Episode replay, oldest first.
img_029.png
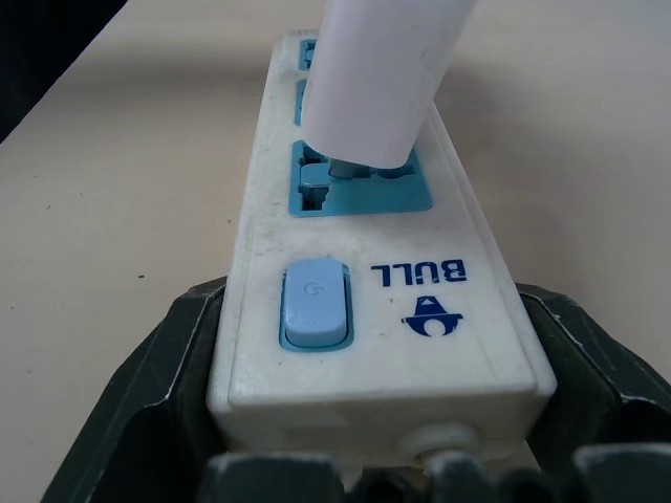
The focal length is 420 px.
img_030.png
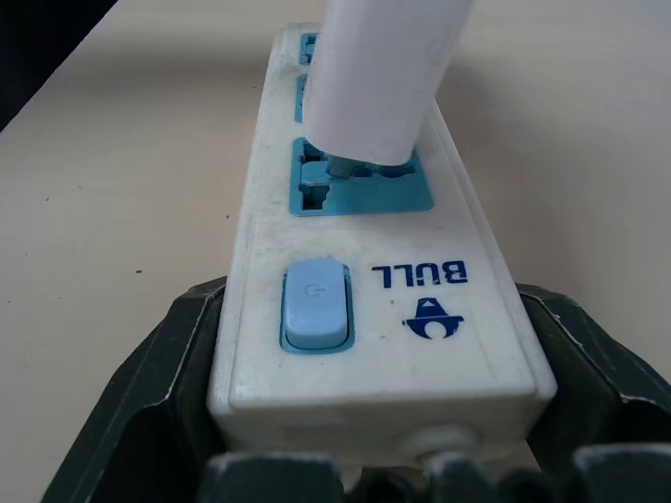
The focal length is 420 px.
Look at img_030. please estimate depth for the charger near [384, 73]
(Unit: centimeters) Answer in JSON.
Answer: {"answer_cm": 6.9}
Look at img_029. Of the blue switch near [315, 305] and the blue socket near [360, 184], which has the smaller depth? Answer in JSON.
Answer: {"answer": "blue switch"}
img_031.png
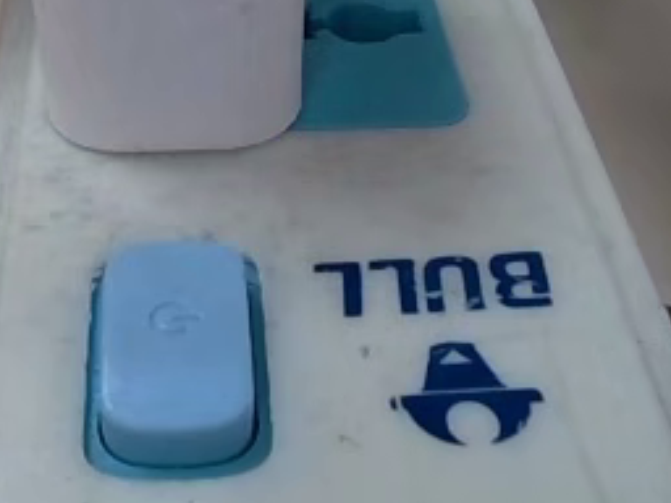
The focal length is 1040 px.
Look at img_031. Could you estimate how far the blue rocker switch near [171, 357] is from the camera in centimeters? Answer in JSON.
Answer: {"answer_cm": 7.1}
